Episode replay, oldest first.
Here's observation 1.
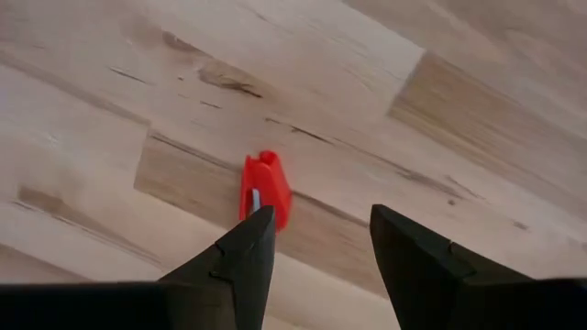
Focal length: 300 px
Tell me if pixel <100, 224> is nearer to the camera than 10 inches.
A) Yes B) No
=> A) Yes
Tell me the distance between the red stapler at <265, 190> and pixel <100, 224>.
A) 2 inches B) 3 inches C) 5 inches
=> C) 5 inches
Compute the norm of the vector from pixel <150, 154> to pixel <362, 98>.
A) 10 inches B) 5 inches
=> B) 5 inches
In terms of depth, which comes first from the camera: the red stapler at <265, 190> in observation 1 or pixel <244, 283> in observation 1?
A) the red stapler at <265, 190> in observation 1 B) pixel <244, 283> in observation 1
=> B) pixel <244, 283> in observation 1
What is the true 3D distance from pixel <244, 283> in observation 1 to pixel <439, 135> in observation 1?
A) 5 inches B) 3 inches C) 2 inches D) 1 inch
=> A) 5 inches
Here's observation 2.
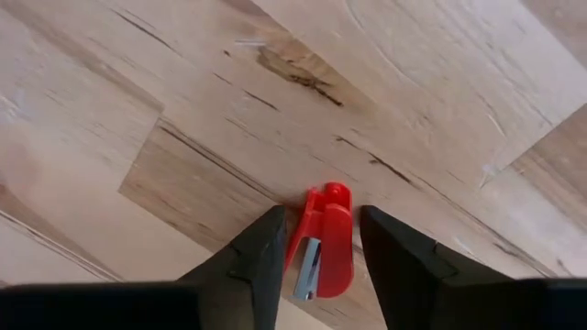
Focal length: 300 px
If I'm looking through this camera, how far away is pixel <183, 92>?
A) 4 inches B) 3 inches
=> A) 4 inches
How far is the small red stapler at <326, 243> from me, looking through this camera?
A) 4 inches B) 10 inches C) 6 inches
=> A) 4 inches
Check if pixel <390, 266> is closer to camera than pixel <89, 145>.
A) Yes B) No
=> A) Yes
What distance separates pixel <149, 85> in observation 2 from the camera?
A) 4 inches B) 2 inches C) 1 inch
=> A) 4 inches
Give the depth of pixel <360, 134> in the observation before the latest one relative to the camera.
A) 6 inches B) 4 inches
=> A) 6 inches
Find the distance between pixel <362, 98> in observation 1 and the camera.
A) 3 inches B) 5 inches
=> B) 5 inches
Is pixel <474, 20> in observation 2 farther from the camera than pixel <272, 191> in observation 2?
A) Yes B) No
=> B) No
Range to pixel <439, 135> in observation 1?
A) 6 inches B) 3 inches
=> A) 6 inches
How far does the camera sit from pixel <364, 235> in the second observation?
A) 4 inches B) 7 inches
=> A) 4 inches
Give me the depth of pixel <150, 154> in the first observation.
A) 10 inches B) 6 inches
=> B) 6 inches
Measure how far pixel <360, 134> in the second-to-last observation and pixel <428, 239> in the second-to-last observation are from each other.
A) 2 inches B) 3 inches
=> B) 3 inches
